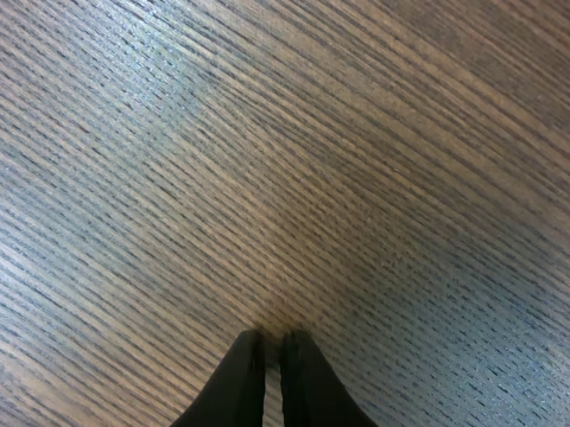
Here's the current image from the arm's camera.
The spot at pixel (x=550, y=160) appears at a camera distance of 93 millimetres.
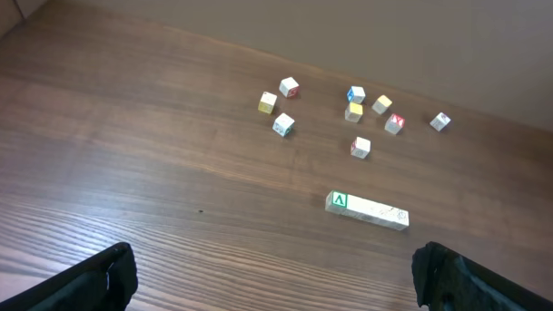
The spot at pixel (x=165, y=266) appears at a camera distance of 434 millimetres.
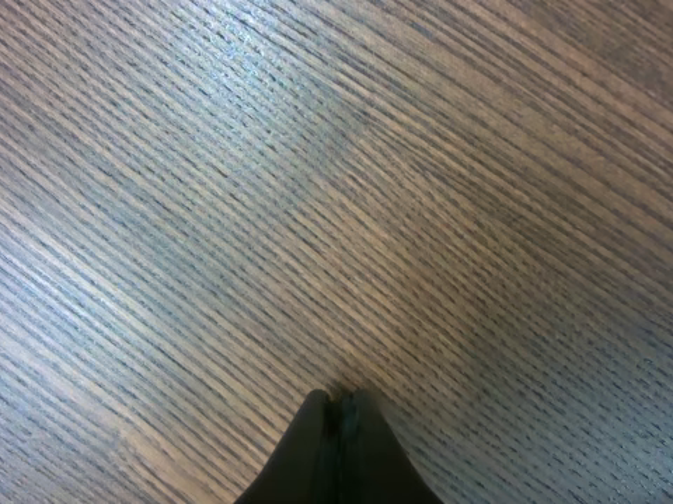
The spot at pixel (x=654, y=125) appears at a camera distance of 87 millimetres.
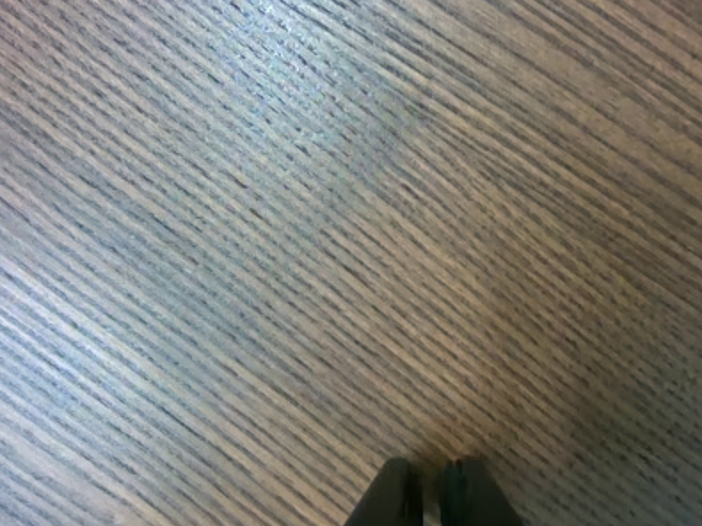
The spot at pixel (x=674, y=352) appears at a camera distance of 88 millimetres.
